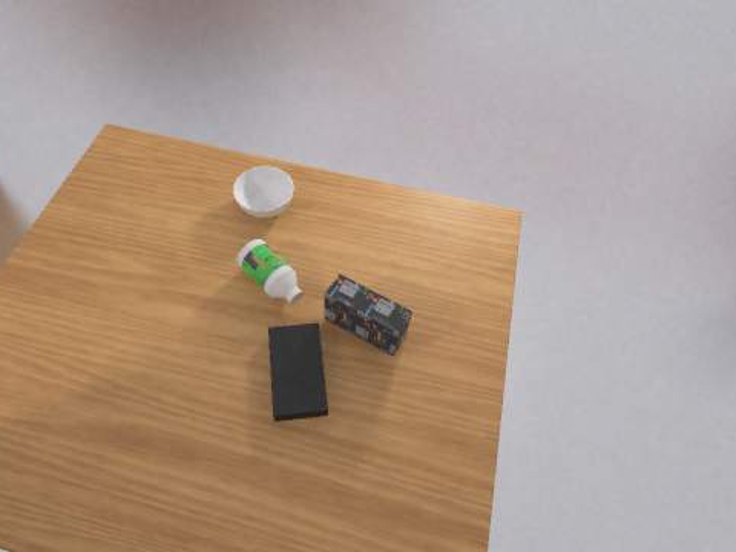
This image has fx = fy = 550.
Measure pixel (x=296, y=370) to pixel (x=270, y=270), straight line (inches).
About 7in
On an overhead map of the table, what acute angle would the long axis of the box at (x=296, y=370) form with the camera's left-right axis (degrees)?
About 82°
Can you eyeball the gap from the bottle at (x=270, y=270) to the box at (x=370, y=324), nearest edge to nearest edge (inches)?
About 2in
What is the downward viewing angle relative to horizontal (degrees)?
About 57°
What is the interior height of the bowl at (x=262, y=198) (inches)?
About 2in
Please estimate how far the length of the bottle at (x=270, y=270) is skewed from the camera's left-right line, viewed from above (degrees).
About 46°
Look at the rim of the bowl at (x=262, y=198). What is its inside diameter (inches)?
About 5in
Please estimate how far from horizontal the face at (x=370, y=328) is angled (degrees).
About 90°
